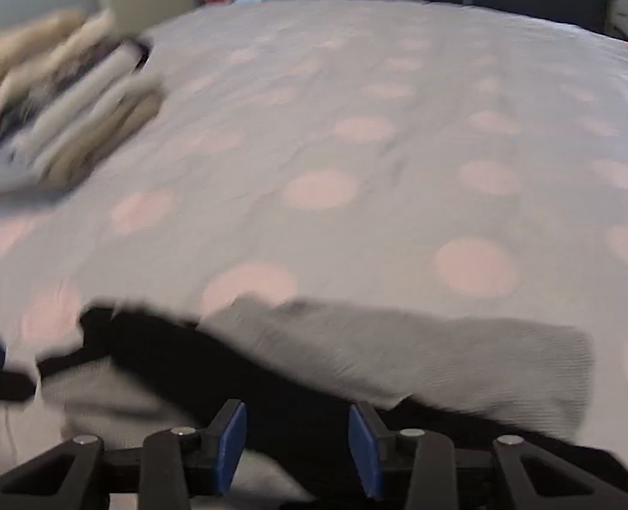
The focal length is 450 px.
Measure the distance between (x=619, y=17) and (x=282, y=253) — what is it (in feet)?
6.35

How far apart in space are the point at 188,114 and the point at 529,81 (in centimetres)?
58.1

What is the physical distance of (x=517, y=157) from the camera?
1.605 feet

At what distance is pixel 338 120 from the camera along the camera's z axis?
573 millimetres

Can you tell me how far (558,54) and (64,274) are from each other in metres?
1.05

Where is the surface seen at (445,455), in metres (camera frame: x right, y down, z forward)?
(0.026, 0.039, 0.079)

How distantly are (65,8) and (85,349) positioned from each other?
2.05m

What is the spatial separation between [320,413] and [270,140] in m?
0.40

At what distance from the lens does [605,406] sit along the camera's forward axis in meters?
0.24

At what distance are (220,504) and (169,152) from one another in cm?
44.2

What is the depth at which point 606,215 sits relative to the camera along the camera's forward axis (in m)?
0.40

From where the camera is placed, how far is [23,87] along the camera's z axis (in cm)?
42.2

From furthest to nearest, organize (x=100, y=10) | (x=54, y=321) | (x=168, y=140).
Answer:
(x=100, y=10) → (x=168, y=140) → (x=54, y=321)

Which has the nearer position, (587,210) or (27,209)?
(587,210)

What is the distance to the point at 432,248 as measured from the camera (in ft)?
1.23

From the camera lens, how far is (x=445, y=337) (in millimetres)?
254

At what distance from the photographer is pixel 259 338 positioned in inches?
9.66

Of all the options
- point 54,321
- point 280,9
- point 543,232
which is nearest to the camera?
point 54,321

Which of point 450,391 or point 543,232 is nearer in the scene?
point 450,391

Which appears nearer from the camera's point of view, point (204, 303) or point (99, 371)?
point (99, 371)

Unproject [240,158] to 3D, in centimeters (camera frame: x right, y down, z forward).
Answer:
(-8.4, -11.3, 50.9)

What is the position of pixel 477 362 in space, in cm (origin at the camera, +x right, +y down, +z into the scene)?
(9.4, 6.0, 23.9)

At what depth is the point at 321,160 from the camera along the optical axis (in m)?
0.49
